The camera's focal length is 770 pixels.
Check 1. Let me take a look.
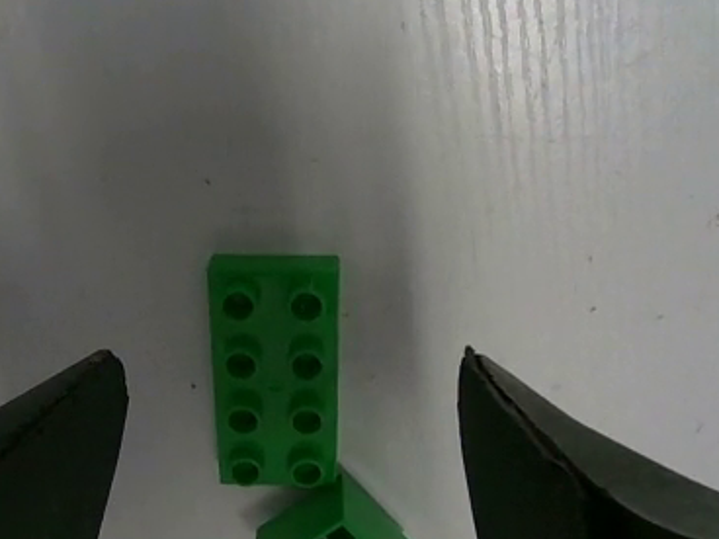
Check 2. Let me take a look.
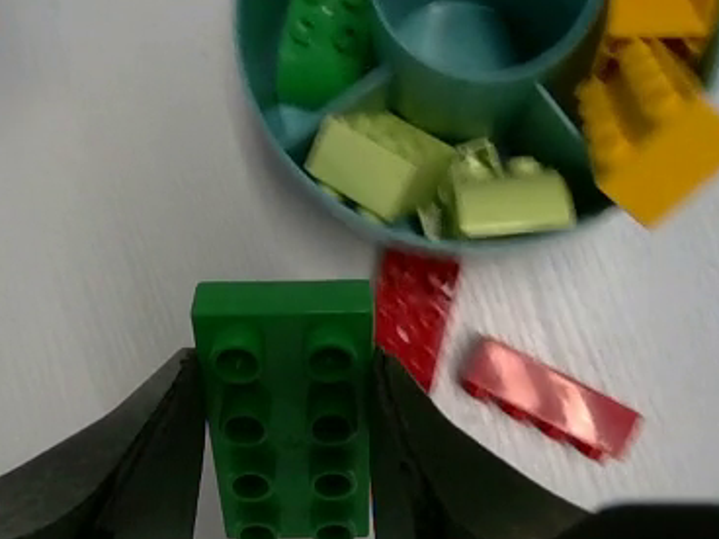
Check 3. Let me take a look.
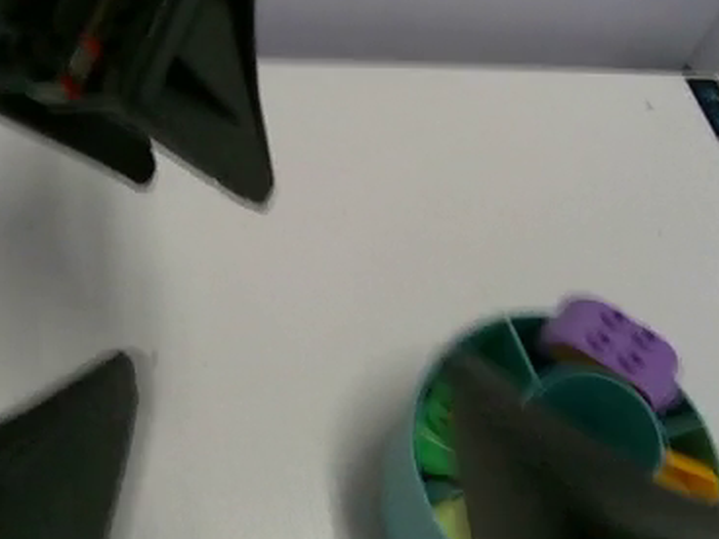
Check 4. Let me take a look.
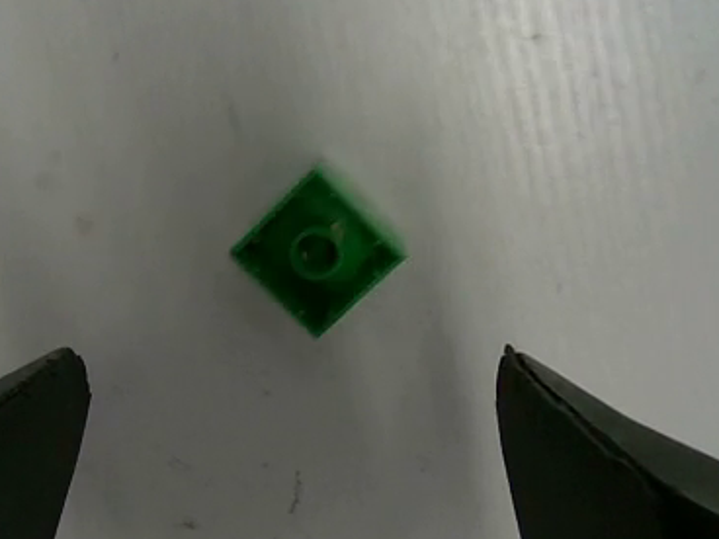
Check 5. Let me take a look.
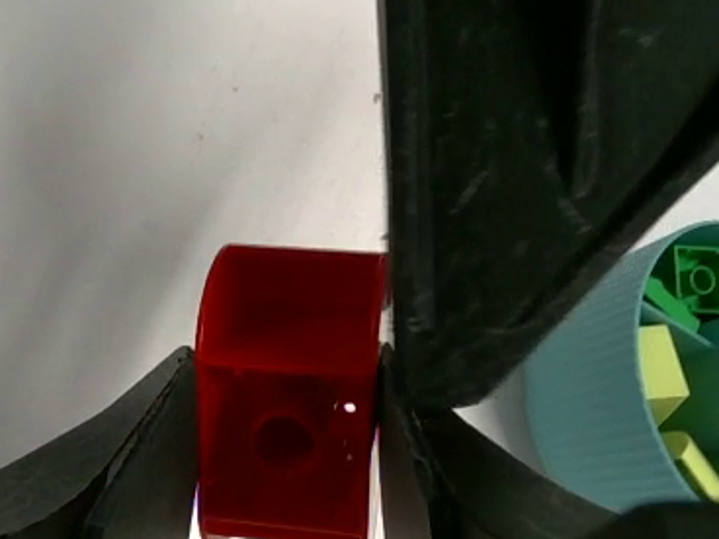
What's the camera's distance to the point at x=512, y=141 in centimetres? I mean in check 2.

26.7

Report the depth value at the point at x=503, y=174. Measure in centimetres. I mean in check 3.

55.7

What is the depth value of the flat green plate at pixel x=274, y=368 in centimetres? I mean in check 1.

18.9

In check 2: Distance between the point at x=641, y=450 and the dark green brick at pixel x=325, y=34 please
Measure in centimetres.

20.7

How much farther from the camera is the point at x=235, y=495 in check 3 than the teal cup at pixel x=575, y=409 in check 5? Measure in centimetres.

6.2

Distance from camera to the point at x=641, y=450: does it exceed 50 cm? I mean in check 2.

No

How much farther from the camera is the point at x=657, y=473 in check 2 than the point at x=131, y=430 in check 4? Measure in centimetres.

8.5

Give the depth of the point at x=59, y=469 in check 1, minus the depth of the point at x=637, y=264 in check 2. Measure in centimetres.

-20.9

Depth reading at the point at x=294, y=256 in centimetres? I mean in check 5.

14.0

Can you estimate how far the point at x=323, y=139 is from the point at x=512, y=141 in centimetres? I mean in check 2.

7.2

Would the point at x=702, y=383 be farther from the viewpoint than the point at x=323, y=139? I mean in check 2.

Yes

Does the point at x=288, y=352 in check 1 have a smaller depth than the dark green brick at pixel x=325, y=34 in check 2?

Yes

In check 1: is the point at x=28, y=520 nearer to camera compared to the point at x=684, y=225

Yes

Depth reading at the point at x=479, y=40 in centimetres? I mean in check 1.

17.0

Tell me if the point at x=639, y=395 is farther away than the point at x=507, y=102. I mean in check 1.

Yes

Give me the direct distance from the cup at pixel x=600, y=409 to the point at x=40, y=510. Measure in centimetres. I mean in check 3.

30.6

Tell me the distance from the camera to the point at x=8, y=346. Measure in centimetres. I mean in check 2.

33.1

